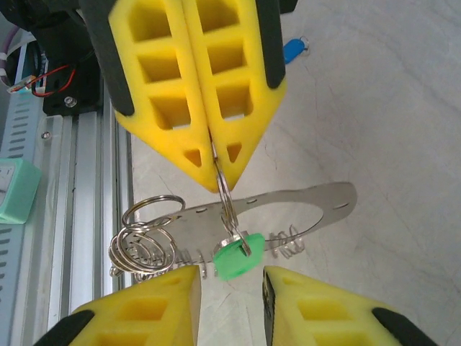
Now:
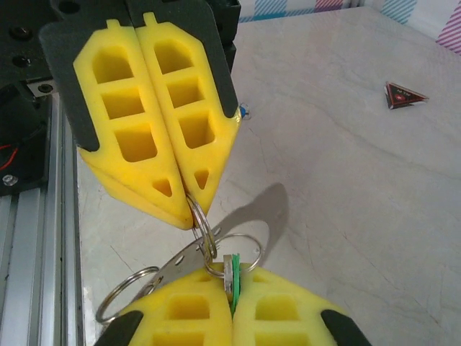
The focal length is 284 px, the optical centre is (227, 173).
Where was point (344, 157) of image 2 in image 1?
[406, 112]
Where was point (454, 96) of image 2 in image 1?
out of view
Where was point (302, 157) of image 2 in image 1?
[358, 106]
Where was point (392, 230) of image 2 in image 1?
[438, 198]
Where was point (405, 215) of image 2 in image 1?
[459, 184]
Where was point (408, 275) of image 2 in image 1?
[442, 245]
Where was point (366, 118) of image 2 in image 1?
[445, 66]
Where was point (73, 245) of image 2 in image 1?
[127, 170]
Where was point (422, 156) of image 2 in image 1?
out of view
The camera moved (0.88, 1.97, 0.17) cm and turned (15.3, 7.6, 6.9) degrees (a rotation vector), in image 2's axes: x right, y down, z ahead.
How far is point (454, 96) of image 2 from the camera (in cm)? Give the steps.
Match in image 1: out of view, so can't triangulate
Depth by eye ~ 45.5 cm
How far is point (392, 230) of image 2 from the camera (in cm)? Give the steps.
Match in image 1: (438, 198)
Lens distortion: small
Without the rotation = (438, 198) rotated by (-15.3, -7.6, -6.9) degrees = (398, 249)
Disparity in y = 249 - 230 = 19 px
Pixels from centre = 249 - 173 = 76 px
Depth = (focal length * move down - pixels from centre * move ahead) / disparity = (284 * 1.97 - 76 * 0.17) / 19 = (559.48 - 12.92) / 19 = 546.56 / 19 = 28.8 cm
